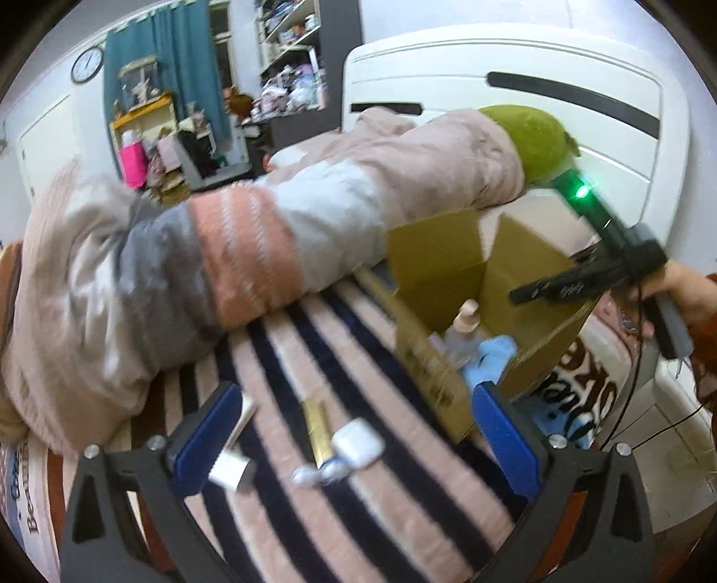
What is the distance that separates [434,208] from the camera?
16.98 inches

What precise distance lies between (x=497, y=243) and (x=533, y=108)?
0.516 meters

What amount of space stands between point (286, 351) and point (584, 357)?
45.1 cm

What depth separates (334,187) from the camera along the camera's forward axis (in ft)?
1.231

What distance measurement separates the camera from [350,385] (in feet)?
1.115

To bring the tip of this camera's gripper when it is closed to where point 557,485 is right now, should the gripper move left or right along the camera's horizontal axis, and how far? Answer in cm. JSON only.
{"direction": "right", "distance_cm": 5.3}

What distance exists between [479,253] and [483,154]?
12.63 inches

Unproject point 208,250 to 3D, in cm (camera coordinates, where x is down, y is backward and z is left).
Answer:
(-7.2, -33.2, 20.4)

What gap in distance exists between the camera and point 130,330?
0.237 meters

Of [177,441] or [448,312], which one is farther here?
[448,312]

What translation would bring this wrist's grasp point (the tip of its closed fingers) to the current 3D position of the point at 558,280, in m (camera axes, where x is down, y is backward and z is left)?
(-0.055, -0.063, -0.176)

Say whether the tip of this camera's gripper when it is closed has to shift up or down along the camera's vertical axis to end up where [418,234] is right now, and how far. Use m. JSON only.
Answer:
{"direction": "up", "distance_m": 0.110}

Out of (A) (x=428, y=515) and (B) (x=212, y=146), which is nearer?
(A) (x=428, y=515)

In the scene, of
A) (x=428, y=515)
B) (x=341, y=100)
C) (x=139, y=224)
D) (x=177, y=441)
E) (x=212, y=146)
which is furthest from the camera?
(x=212, y=146)

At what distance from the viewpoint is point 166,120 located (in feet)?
5.512

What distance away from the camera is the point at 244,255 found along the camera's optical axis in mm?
345

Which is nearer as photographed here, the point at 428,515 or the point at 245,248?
the point at 428,515

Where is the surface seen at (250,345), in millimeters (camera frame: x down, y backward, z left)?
(67, -405, 168)

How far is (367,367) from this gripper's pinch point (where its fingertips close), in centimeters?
23.5

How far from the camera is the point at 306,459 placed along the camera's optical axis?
268 mm

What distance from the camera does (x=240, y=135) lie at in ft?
7.219

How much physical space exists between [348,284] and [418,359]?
9.44 inches

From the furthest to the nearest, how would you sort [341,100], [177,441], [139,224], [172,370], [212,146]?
[212,146]
[341,100]
[172,370]
[139,224]
[177,441]

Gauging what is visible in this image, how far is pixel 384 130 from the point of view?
0.593m

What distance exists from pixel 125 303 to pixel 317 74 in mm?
1634

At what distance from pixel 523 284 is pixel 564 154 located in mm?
463

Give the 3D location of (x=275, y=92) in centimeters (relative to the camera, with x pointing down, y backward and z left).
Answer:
(-117.4, -115.2, 46.1)
